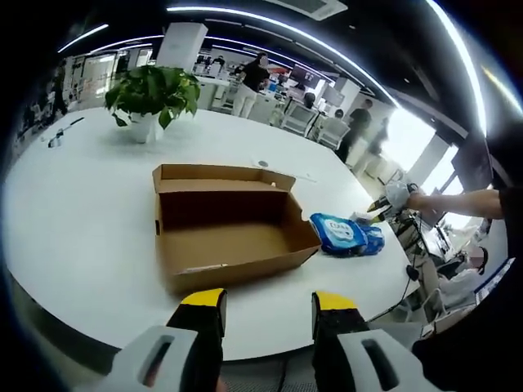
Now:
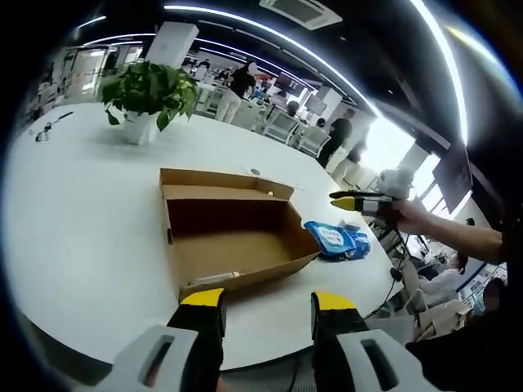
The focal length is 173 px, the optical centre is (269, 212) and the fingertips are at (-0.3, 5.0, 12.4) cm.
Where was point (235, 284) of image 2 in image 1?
[224, 275]
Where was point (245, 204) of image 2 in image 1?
[243, 195]
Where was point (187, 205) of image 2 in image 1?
[180, 198]
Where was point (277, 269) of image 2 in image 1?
[273, 262]
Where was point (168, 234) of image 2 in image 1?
[157, 226]
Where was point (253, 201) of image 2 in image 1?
[251, 192]
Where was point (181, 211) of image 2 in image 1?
[174, 203]
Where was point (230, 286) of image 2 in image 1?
[219, 276]
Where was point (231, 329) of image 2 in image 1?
[230, 326]
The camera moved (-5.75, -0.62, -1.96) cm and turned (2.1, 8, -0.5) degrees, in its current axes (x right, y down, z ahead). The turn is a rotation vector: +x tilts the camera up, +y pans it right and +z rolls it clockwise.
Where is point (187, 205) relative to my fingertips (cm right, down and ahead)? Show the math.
Same point in image 1: (180, 198)
Lens distortion: too large to triangulate
Estimated depth ~ 28.4 cm
Right of the camera ~ -14.7 cm
Down from the camera ~ -1.3 cm
Offset = (right, down, depth) - fingertips = (-14.7, -1.3, 28.4) - (-0.3, 5.0, 12.4) = (-14.4, -6.3, 16.0) cm
Would the fingertips close on that exact spot? no
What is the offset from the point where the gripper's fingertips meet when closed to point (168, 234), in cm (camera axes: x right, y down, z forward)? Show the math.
Same point in image 1: (157, 226)
Lens distortion: too large to triangulate
Estimated depth ~ 21.6 cm
Right of the camera ~ -14.5 cm
Down from the camera ~ 3.2 cm
Offset = (right, down, depth) - fingertips = (-14.5, 3.2, 21.6) - (-0.3, 5.0, 12.4) = (-14.2, -1.8, 9.2) cm
Would the fingertips close on that exact spot? no
